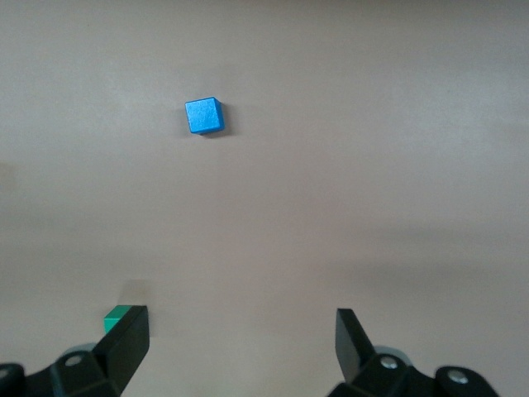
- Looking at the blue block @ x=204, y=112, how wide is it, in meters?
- 0.055 m
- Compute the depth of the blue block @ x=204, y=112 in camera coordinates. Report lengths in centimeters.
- 50.5 cm
